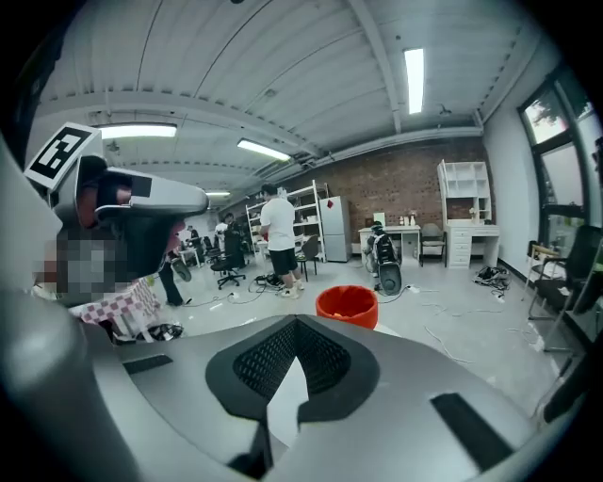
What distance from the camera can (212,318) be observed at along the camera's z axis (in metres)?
1.55

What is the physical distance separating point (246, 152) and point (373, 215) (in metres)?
3.04

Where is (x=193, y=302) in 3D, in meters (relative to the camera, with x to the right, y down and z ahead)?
(-1.762, 0.996, 1.962)

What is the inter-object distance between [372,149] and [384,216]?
4.593 feet

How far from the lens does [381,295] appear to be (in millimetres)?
1587

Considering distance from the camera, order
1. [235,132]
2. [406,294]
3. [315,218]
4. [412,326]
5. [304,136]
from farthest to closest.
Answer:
1. [315,218]
2. [304,136]
3. [235,132]
4. [406,294]
5. [412,326]

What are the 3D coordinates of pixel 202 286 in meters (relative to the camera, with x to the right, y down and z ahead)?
(-2.080, 0.933, 2.650)

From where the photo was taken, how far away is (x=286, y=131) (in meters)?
2.15

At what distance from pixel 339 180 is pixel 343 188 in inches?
9.03

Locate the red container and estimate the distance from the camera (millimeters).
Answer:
(348, 304), 453 millimeters

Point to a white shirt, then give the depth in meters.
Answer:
[279, 239], 1.726 meters

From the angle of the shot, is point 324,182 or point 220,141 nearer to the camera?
point 220,141

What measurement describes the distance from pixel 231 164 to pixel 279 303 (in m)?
3.22

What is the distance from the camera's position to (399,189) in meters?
2.40

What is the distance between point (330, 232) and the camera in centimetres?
300.1

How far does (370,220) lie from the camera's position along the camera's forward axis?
2.92 metres

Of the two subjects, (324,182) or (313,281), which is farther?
(324,182)

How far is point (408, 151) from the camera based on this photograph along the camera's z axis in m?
2.09

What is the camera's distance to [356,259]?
121.18 inches
